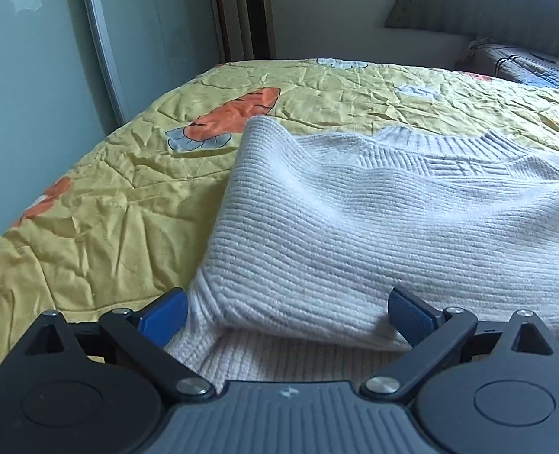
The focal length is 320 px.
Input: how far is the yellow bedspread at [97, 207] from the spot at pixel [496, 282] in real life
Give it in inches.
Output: 12.4 in
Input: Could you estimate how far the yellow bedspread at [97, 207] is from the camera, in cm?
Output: 26.7 cm
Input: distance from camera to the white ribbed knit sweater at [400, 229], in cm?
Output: 18.8 cm
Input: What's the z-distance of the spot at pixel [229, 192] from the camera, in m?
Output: 0.215 m
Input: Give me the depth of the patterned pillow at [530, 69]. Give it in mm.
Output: 691 mm
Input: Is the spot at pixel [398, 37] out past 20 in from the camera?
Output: Yes
